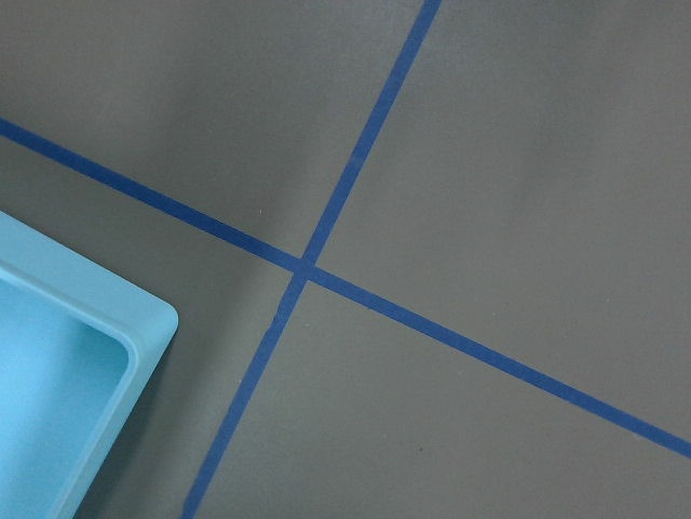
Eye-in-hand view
<question>Depth to the spot at (168, 60), please. Round it.</question>
<answer>Approximately 32 centimetres</answer>
<question>Depth to the spot at (564, 92), please. Round it.</question>
<answer>Approximately 33 centimetres</answer>
<question>Depth to the spot at (610, 495), please. Round it.</question>
<answer>Approximately 35 centimetres</answer>
<question>Depth to the spot at (41, 41), please. Round it.</question>
<answer>Approximately 32 centimetres</answer>
<question>Depth to the spot at (141, 431), please. Round it.</question>
<answer>Approximately 34 centimetres</answer>
<question>Depth to the spot at (174, 221), please. Round it.</question>
<answer>Approximately 33 centimetres</answer>
<question>Report the depth value at the spot at (70, 208). Round it.</question>
<answer>Approximately 33 centimetres</answer>
<question>how far away is the spot at (70, 208) from the spot at (610, 495)
Round it.</question>
<answer>Approximately 42 centimetres</answer>
